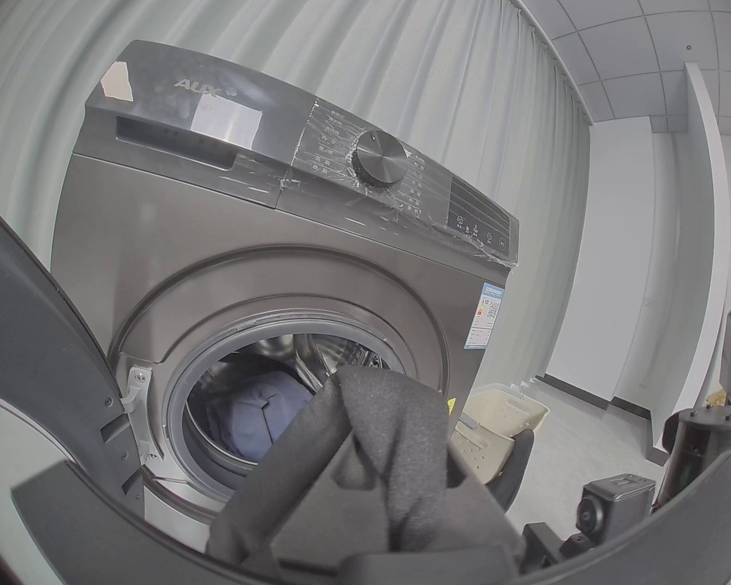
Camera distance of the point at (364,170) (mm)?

208 millimeters.

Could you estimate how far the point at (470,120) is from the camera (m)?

0.892 meters.

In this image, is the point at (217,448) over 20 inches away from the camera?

No.

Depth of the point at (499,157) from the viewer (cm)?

101.1 centimeters.

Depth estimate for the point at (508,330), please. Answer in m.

1.386 meters.

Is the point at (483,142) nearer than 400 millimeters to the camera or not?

No.

